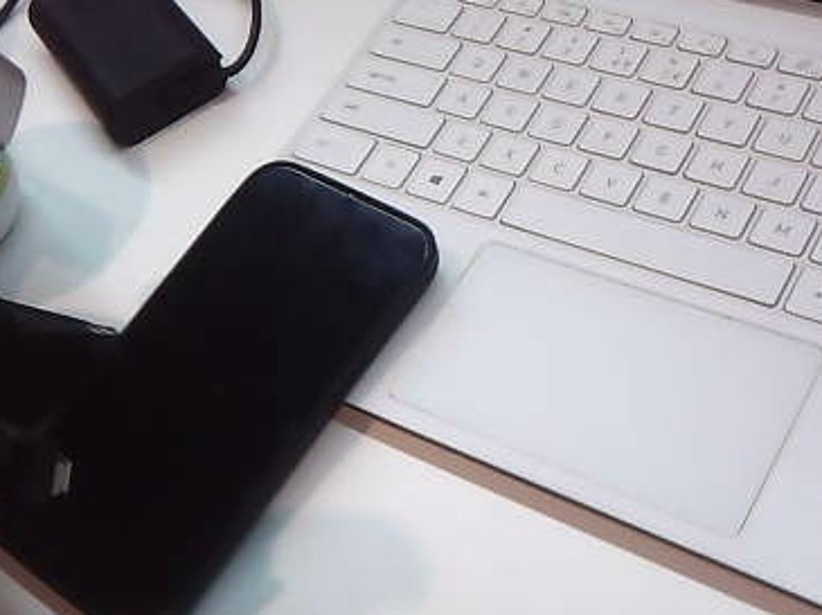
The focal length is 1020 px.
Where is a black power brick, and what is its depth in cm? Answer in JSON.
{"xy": [129, 43], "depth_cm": 41.6}
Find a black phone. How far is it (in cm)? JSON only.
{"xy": [239, 366], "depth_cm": 33.2}
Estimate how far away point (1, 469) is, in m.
0.272
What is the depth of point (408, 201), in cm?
36.5
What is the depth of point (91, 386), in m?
0.340
